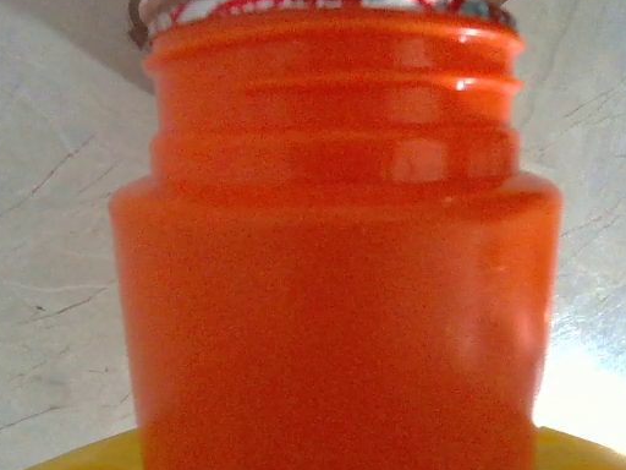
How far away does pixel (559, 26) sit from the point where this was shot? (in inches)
5.2 in

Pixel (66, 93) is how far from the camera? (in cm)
9.3 cm

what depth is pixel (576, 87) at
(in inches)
5.6 in

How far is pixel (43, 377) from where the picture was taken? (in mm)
109 mm

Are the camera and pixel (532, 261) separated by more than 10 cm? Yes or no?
No

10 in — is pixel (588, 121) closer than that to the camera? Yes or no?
Yes

